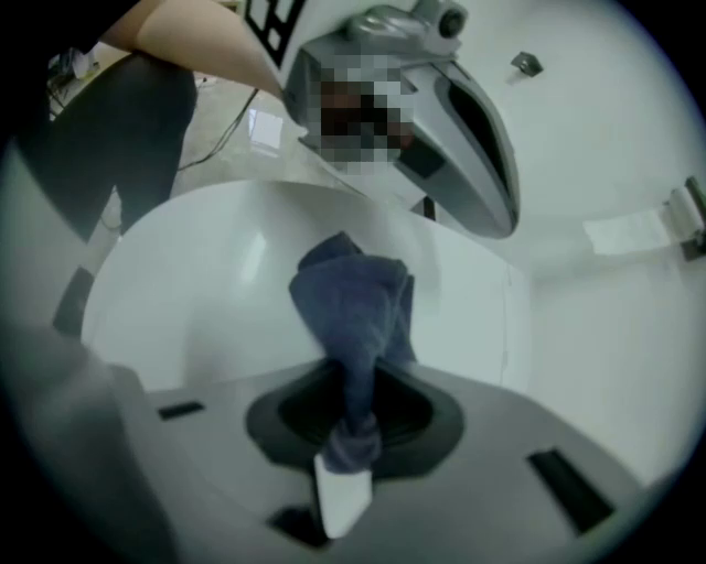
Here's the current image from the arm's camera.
### Judge whether the spot at pixel (463, 327) lies more than 9.3 cm away from the camera. (yes/no)
yes

### Is the spot at pixel (352, 197) in front of the cloth @ (356, 308), as seen from the camera? (yes/no)
no

### how far away is the spot at pixel (351, 313) from the camera in this shot
(in cm)
10.3 cm

### From this vantage point, how far off is the spot at pixel (333, 225)? (in cm)
12.7 cm

### Give me the range from the camera to the spot at pixel (259, 267). (in cm)
10.0 cm

### Depth reading at the spot at pixel (230, 214)? (in cm)
9.5 cm

### Along the viewing direction, how far away is the spot at pixel (438, 247)? (in cm)
17.5 cm

